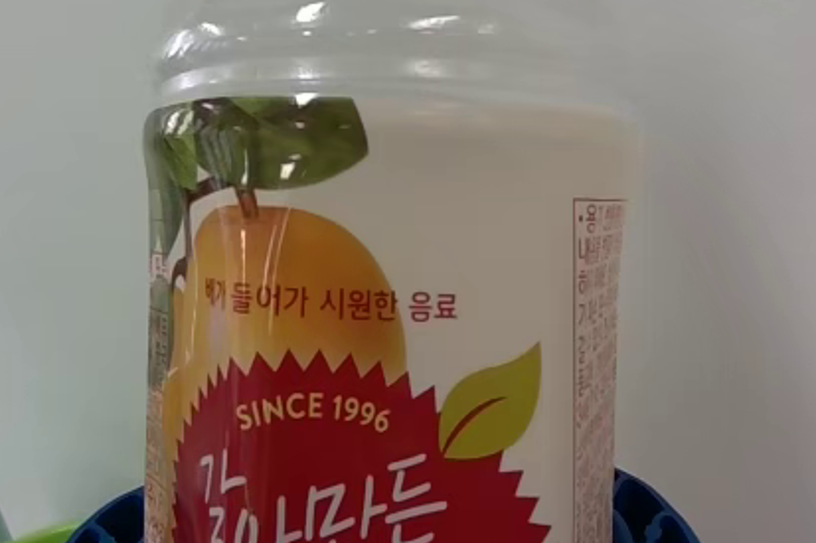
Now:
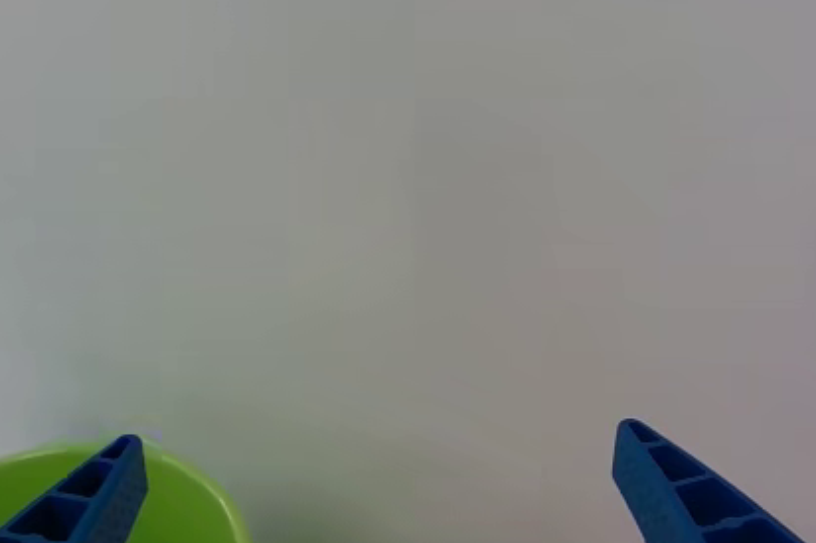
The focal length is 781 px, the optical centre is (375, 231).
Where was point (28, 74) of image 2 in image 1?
[32, 143]
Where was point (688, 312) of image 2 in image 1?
[673, 355]
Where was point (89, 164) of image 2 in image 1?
[95, 227]
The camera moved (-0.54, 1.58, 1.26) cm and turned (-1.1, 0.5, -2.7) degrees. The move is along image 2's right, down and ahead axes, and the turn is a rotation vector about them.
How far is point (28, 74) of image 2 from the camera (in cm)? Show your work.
Same point in image 1: (32, 143)
Lens distortion: small
Corrected for the turn = (32, 143) rotated by (1.1, -0.5, 2.7) degrees = (28, 111)
Shift in y = 111 - 74 = 37 px
Pixels from centre = 111 - 231 = -120 px
Depth = (focal length * move down - pixels from centre * move ahead) / shift = (781 * 1.58 - (-120) * 1.26) / 37 = (1233.98 - (-151.2)) / 37 = 1385.18 / 37 = 37.4 cm
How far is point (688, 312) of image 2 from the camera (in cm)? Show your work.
Same point in image 1: (673, 355)
Lens distortion: small
Corrected for the turn = (673, 355) rotated by (1.1, -0.5, 2.7) degrees = (659, 353)
Shift in y = 353 - 312 = 41 px
Pixels from centre = 353 - 231 = 122 px
Depth = (focal length * move down - pixels from centre * move ahead) / shift = (781 * 1.58 - 122 * 1.26) / 41 = (1233.98 - 153.72) / 41 = 1080.26 / 41 = 26.3 cm
